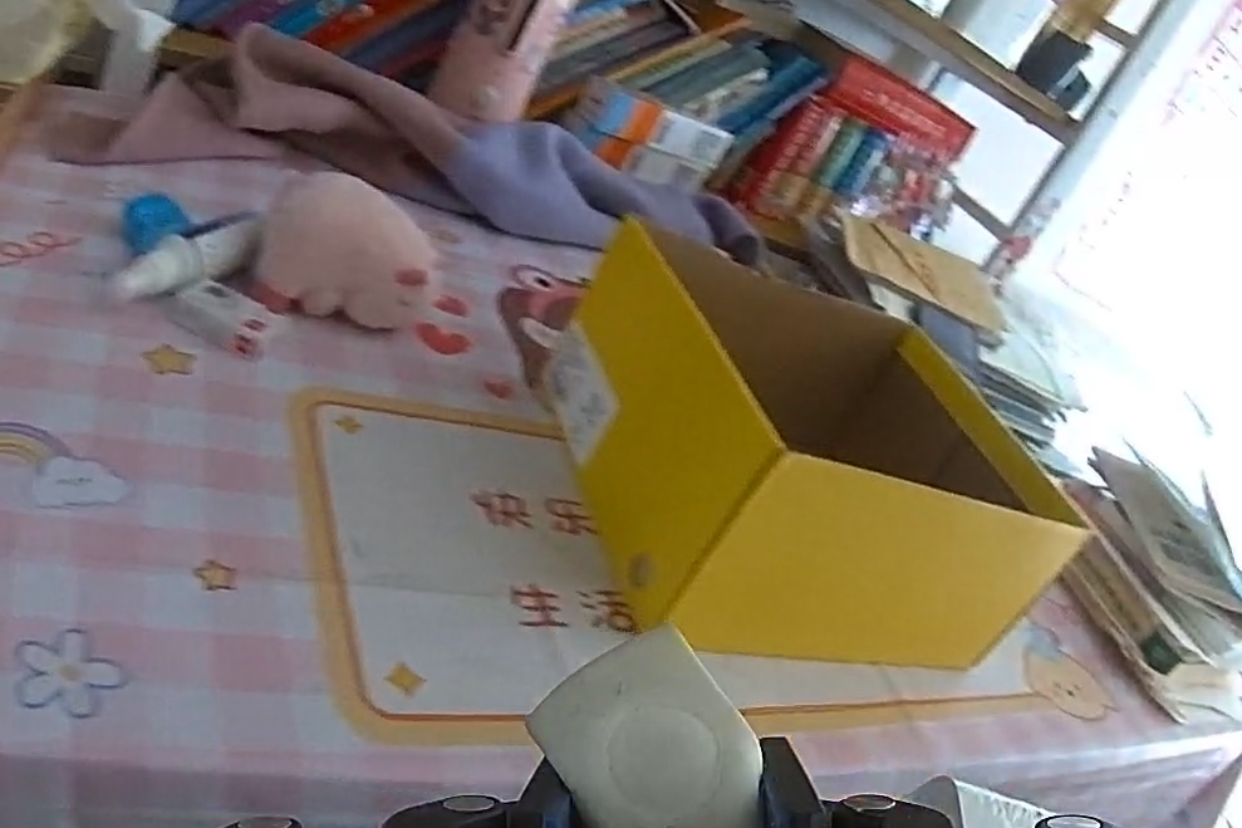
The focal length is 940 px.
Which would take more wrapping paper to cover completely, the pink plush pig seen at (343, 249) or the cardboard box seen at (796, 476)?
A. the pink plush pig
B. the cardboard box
B
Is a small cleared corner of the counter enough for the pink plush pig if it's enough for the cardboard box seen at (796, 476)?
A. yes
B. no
A
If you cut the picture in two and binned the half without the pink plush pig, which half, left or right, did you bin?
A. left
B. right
B
